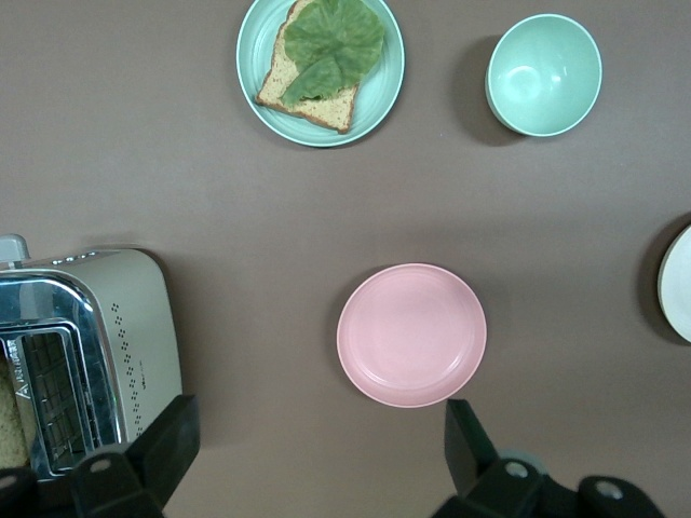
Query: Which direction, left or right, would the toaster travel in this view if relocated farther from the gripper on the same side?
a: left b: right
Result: a
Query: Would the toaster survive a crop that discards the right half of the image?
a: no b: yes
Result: b
